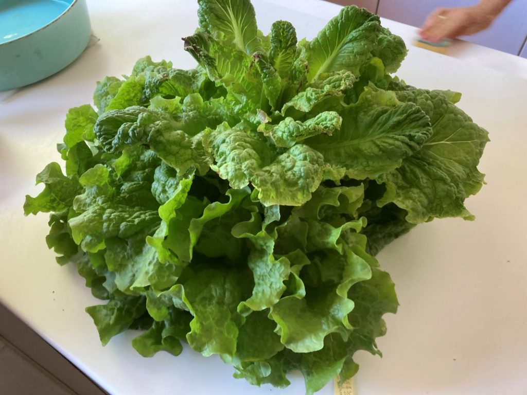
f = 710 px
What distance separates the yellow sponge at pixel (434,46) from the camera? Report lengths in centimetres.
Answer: 162.0 cm.
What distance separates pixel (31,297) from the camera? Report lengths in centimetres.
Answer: 124.5 cm.
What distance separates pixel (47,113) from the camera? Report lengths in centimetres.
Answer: 152.0 cm.
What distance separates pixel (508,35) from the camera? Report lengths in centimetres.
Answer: 213.3 cm.
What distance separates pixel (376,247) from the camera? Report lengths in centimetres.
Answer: 126.1 cm.
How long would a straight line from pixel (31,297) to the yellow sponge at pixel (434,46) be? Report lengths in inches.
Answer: They're about 40.4 in apart.
